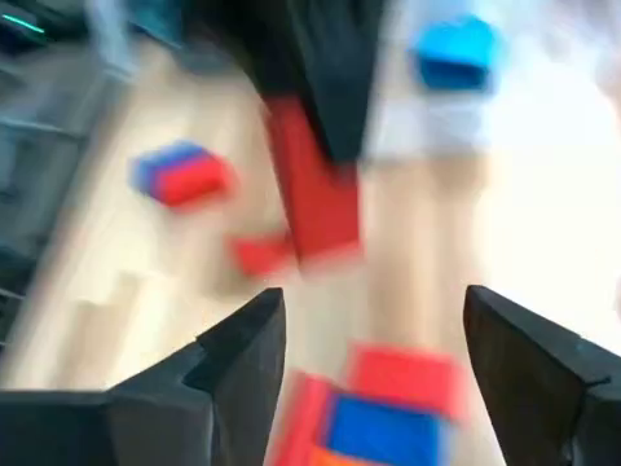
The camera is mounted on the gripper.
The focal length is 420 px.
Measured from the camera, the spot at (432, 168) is 32.3 cm away.
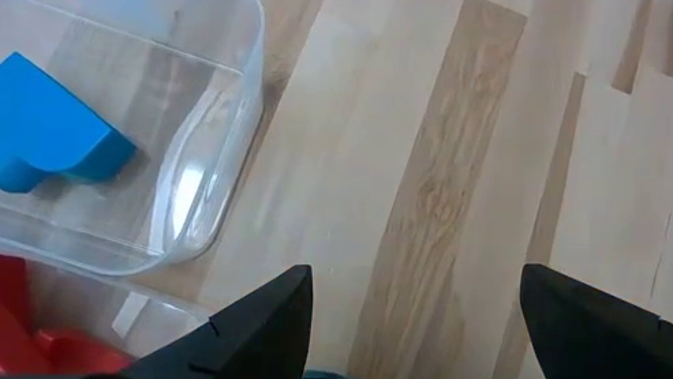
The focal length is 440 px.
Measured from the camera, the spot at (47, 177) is 24.2 cm away.
